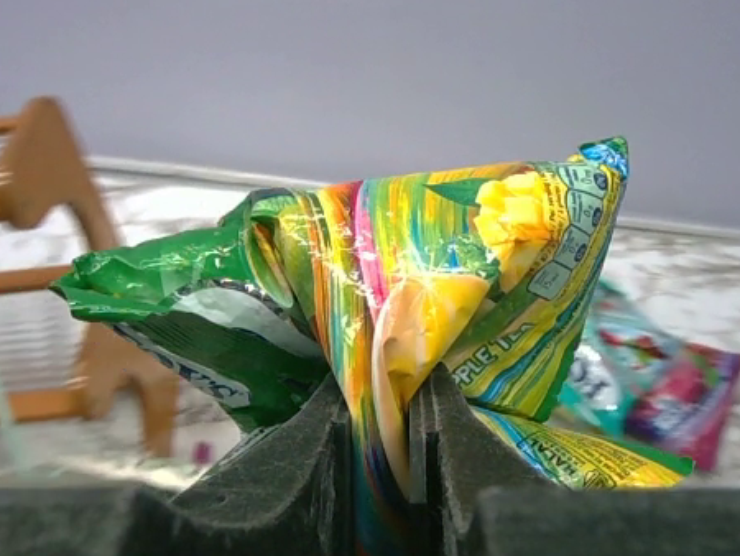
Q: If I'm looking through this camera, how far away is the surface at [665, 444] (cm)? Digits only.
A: 52.6
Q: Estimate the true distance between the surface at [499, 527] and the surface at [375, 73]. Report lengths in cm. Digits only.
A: 74.3
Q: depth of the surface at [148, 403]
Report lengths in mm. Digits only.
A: 539
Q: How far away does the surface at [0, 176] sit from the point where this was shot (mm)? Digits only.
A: 364
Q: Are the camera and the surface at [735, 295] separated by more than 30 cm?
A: Yep
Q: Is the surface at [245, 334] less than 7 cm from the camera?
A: Nope
